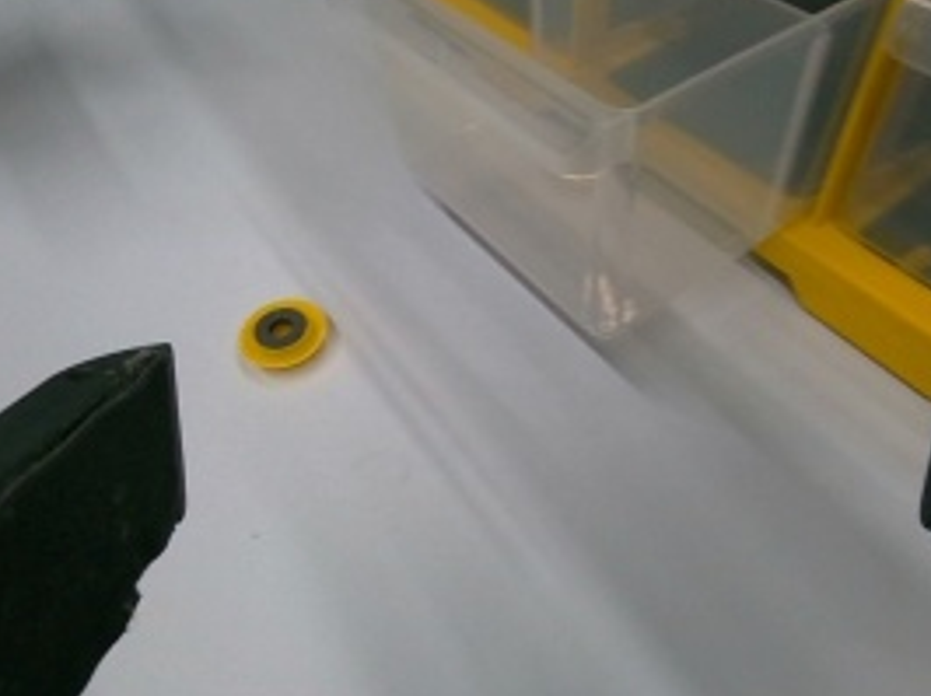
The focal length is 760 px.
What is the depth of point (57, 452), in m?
0.067
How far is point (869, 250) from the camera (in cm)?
23.7
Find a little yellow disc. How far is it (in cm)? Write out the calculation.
Location: (281, 337)
Endpoints: (243, 334), (327, 334)
Span in pixels = 327 − 243 = 84 px
Actual span ≈ 2.9 cm
Distance from the camera = focal length × actual span ÷ span in pixels = 760 × 2.9 ÷ 84 = 26.2 cm
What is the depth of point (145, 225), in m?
0.301
